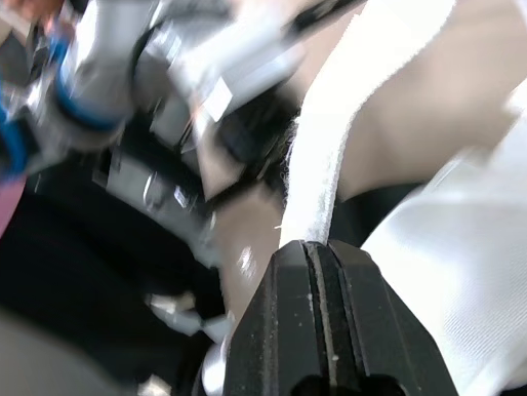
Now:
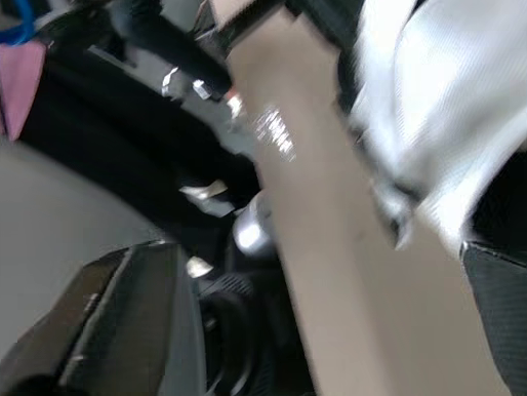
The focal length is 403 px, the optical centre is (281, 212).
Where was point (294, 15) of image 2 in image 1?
[270, 194]
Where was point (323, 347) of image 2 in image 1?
out of view
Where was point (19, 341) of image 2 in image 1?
on the gripper
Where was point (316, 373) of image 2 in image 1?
out of view
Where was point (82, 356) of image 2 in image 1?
on the gripper
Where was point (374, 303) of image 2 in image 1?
out of view
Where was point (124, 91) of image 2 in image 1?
[104, 205]
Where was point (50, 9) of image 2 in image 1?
[43, 155]
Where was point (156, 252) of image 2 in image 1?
on the gripper
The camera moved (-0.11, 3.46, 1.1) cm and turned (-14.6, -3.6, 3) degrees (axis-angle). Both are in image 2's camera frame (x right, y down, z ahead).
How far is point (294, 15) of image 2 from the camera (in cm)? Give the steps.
Match in image 1: (270, 194)
Lens distortion: small
Without the rotation = (270, 194) rotated by (14.6, 3.6, -3) degrees = (292, 88)
Shift in y = 88 − 15 = 73 px
Pixels from centre = 88 − 212 = -124 px
Depth = (focal length × move down − pixels from centre × move ahead) / shift = (403 × 3.46 − (-124) × 1.1) / 73 = (1394.38 − (-136.4)) / 73 = 1530.78 / 73 = 21.0 cm
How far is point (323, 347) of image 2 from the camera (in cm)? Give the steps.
Match in image 1: out of view, so can't triangulate
Depth by eye ≈ 20.0 cm
